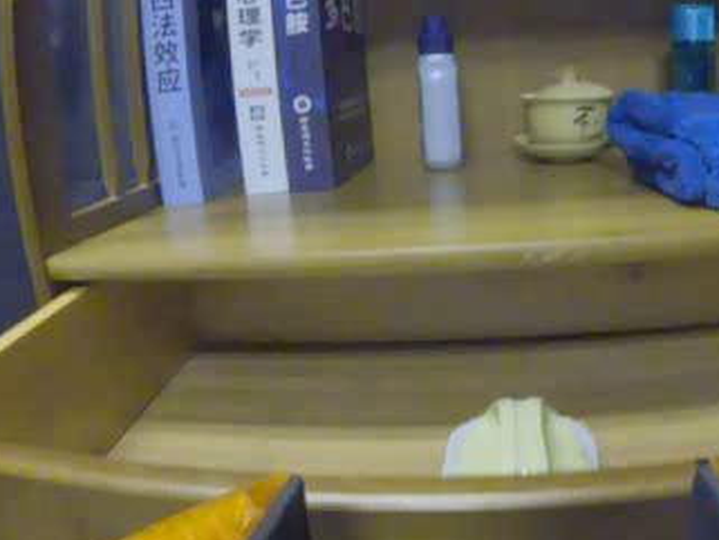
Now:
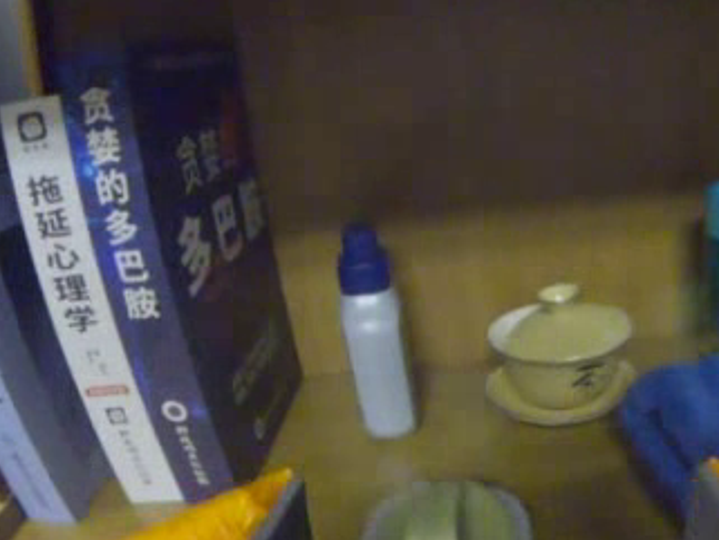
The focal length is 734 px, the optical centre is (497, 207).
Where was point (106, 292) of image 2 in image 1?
[273, 18]
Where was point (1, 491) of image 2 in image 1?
[150, 174]
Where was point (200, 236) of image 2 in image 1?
[334, 1]
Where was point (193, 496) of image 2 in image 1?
[299, 177]
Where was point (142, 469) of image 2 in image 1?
[263, 161]
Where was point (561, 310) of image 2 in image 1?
[567, 83]
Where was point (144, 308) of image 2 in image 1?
[298, 26]
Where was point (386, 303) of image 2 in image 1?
[449, 64]
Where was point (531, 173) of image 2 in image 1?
[551, 11]
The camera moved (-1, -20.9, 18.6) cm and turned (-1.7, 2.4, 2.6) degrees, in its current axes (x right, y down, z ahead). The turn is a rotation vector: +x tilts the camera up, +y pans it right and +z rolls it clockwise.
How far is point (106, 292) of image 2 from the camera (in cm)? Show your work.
In image 1: (273, 18)
Lens distortion: too large to triangulate
Estimated depth: about 30.2 cm
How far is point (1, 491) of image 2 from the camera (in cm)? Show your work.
In image 1: (150, 174)
Lens distortion: too large to triangulate
Estimated depth: about 29.3 cm
